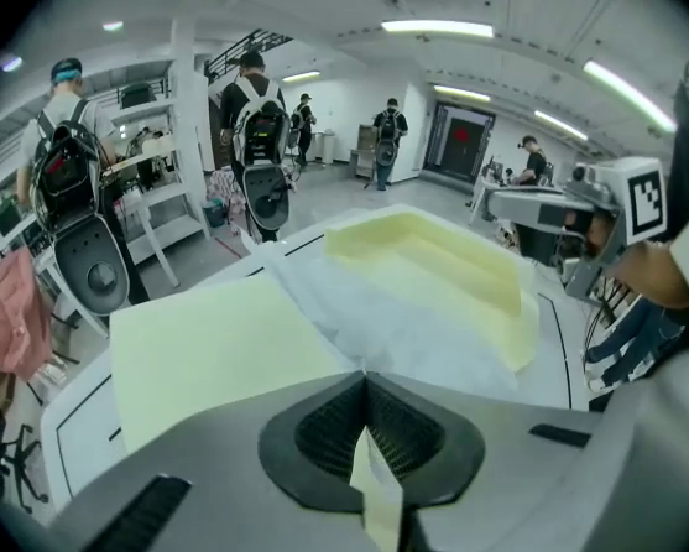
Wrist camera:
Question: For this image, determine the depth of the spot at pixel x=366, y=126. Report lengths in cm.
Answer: Estimated at 348.0 centimeters.

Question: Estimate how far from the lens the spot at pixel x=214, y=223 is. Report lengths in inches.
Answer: 78.1 inches or so.

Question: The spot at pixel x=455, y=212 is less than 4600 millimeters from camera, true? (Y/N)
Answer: Y

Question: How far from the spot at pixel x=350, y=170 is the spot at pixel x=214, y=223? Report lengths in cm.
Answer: About 333.4 centimeters apart.

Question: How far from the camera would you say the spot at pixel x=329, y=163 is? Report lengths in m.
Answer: Depth: 4.147 meters.

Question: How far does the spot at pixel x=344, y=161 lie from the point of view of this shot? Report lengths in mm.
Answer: Its depth is about 4241 millimeters.

